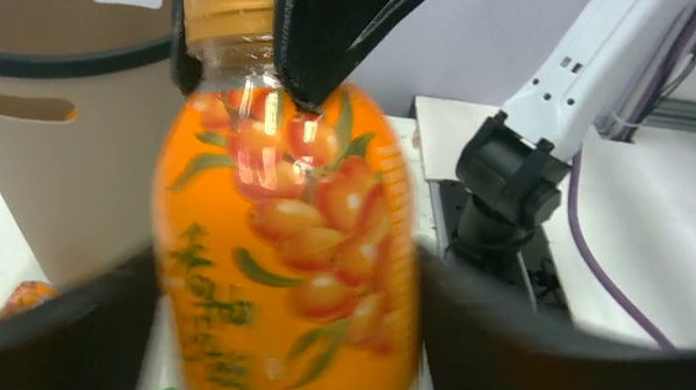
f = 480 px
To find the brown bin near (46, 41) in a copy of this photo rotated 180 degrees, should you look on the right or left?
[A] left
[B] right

B

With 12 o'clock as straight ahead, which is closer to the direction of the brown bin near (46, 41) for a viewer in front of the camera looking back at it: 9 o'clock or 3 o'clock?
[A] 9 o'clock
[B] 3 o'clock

B

